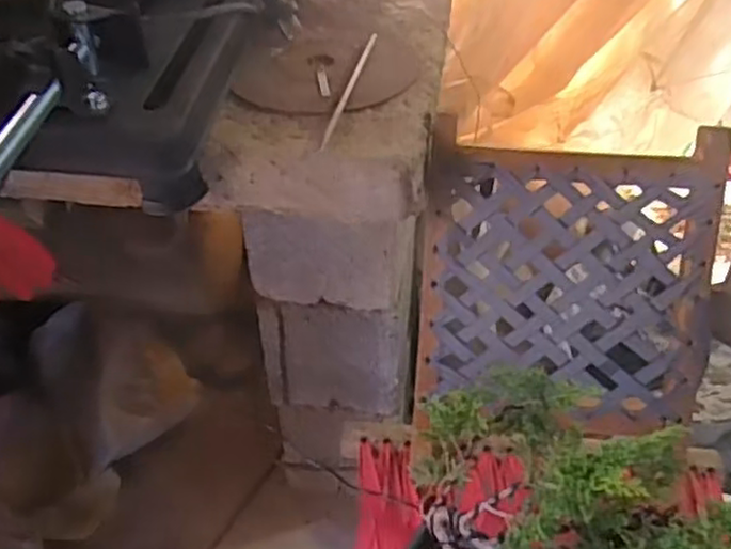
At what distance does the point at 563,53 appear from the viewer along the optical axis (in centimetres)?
111.6

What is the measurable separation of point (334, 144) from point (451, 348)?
220 mm

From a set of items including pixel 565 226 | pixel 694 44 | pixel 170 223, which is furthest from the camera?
pixel 170 223

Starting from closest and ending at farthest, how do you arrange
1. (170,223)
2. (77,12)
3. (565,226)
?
(77,12)
(565,226)
(170,223)

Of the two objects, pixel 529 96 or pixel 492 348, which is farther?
pixel 529 96

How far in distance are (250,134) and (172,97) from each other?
0.071 m

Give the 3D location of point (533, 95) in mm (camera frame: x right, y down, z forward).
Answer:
(261, -278, 1167)

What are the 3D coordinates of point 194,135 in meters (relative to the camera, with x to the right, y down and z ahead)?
(-0.143, -0.116, 0.627)

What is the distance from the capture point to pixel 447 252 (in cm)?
68.8

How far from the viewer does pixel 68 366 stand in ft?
3.928

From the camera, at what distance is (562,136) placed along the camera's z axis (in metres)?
1.192

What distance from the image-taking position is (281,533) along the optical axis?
1052mm

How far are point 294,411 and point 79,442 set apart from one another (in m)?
0.387

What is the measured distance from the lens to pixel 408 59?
0.756 m

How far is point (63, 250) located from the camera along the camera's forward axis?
1.194 metres

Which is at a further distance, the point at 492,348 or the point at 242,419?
the point at 242,419

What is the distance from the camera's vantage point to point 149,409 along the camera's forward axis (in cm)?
114.7

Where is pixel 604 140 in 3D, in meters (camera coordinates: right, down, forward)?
(0.368, -0.206, 1.153)

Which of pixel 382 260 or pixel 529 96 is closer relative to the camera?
pixel 382 260

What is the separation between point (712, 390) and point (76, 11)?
2.838ft

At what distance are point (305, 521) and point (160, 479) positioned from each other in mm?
234

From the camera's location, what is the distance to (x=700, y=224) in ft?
2.162

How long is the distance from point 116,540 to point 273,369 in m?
0.357
